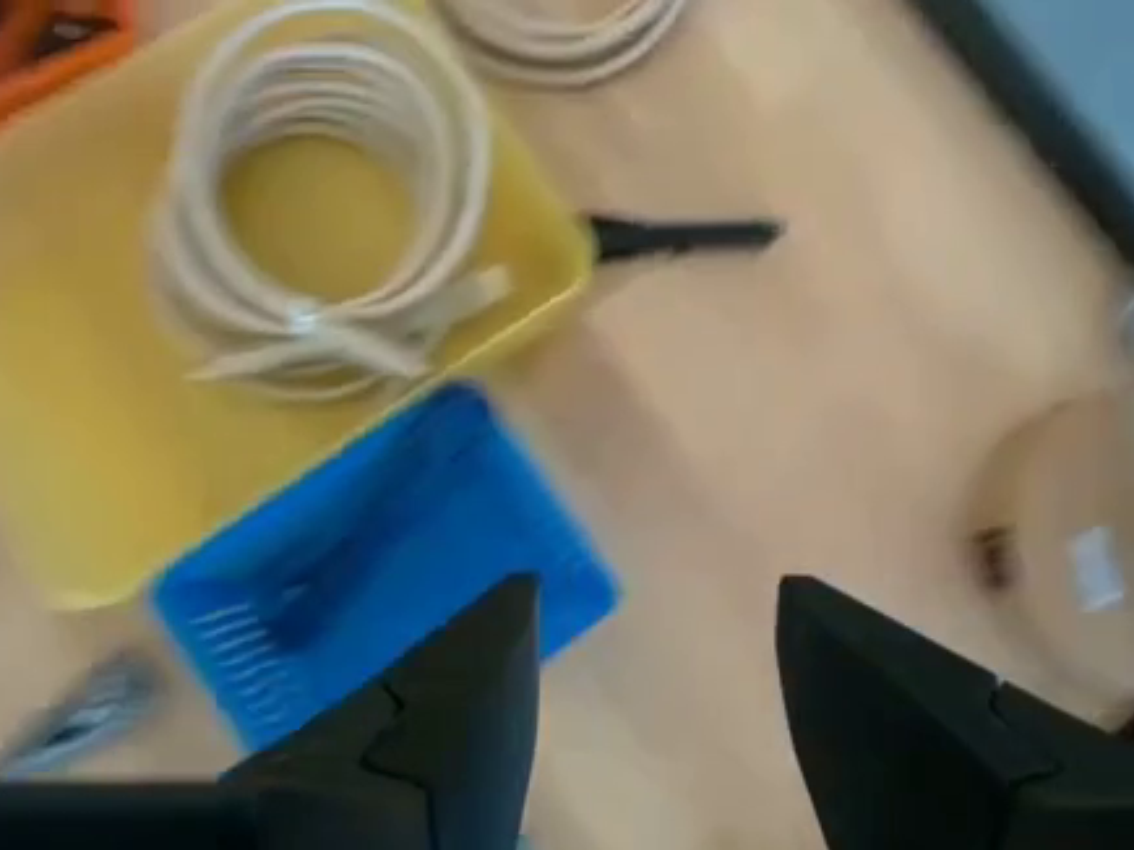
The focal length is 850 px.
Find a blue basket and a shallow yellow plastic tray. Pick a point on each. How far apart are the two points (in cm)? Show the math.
Blue basket: pixel (306, 598), depth ≈ 38.6 cm
Shallow yellow plastic tray: pixel (118, 457), depth ≈ 38.9 cm
Gap in the image plane ≈ 10.9 cm
Depth gap = 38.9 − 38.6 = 0.3 cm
Total distance = √(gap in the image plane² + depth gap²) = √(10.9² + 0.3²) = 10.9 cm
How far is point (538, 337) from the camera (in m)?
0.41
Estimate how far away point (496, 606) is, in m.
0.09
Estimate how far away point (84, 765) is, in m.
0.37
